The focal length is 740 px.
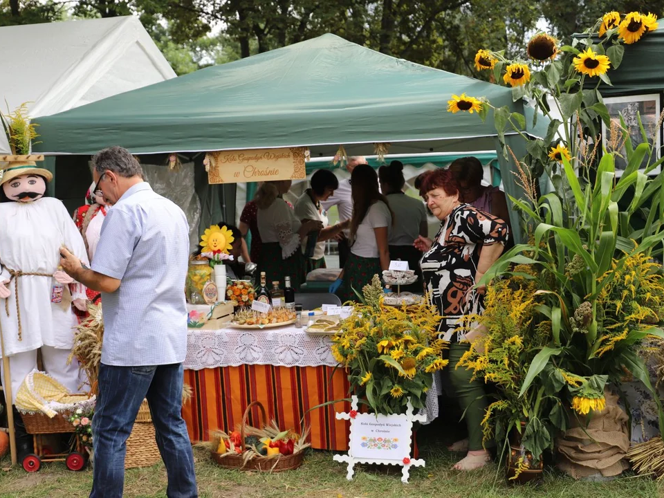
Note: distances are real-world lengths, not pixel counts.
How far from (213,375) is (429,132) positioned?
73.0 inches

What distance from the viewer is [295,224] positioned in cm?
659

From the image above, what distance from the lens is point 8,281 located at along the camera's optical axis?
13.6 feet

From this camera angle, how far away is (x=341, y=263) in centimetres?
793

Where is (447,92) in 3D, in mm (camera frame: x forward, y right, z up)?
(4334, 679, 918)

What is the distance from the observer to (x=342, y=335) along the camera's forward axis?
3.90m

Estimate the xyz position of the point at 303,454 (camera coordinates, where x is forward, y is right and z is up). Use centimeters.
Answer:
(404, -16, -112)

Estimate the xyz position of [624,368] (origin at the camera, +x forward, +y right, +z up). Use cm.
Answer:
(352, 140, -57)

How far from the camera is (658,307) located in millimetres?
3427

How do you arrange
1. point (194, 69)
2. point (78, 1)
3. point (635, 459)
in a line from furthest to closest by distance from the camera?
point (194, 69) > point (78, 1) > point (635, 459)

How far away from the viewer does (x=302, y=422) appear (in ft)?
13.7

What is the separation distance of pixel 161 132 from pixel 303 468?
2.15 meters

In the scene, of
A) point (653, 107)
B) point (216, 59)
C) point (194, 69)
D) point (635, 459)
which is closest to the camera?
point (635, 459)

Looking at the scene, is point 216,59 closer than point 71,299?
No

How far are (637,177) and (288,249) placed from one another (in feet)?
11.7

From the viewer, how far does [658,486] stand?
3400mm

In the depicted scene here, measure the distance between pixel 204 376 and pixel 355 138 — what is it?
1.62 metres

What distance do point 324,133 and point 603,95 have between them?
1.62 m

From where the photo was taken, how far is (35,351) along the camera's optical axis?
4.27m

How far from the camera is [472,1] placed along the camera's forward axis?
12203 mm

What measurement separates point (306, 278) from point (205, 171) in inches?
55.6

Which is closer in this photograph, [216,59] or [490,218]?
[490,218]

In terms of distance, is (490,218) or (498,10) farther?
(498,10)
